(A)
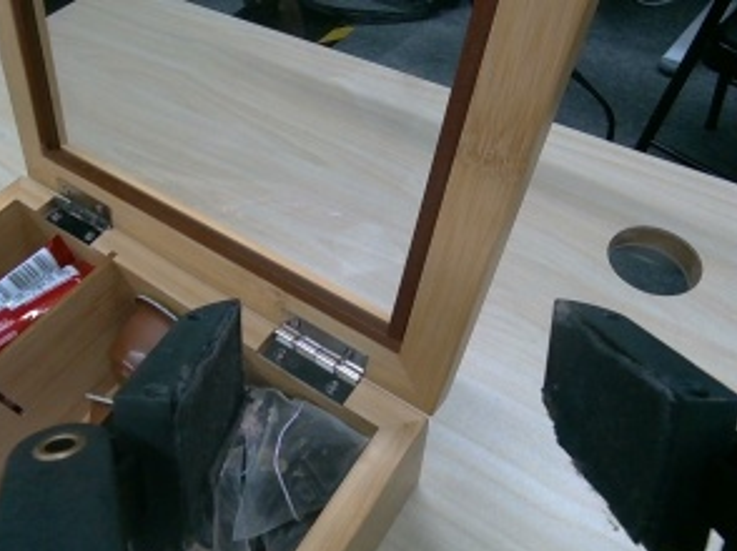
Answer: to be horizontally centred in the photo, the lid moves right.
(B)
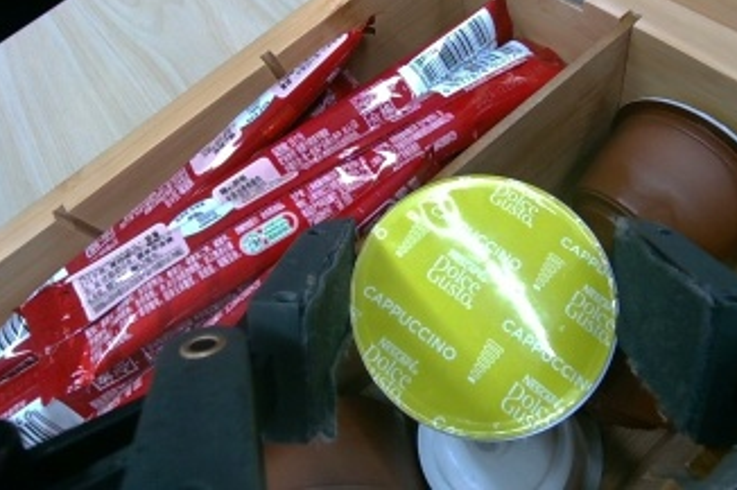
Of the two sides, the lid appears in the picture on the right.
